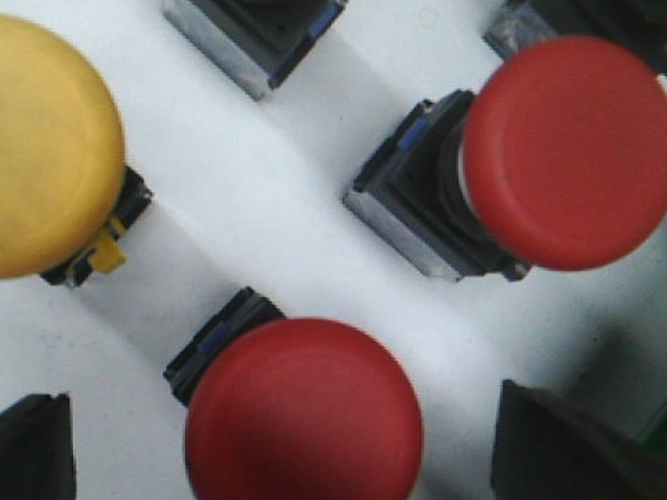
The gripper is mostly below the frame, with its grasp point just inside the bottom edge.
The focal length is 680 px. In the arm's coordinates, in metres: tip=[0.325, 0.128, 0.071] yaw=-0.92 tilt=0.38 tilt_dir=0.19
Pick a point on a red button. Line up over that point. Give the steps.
Red button: at (303, 434)
Spot straight below the gripper: (281, 476)
Offset right in the image ≈ 0.001 m
Offset up in the image ≈ 0.009 m
Image right, in the arm's axes = (cos(yaw), sin(yaw)) = (cos(-0.92), sin(-0.92)) = (0.606, -0.796)
Image up, in the arm's axes = (-sin(yaw), cos(yaw)) = (0.796, 0.606)
Move = offset right × image right + offset up × image up = 0.001 × (0.606, -0.796) + 0.009 × (0.796, 0.606) = (0.008, 0.005) m
Target = tip + move = (0.325, 0.128) + (0.008, 0.005) = (0.333, 0.133) m
Distance to move = √(0.008² + 0.005²) = 0.009 m
Lined up to begin with (within 0.02 m)? 0.009 < 0.02, so yes
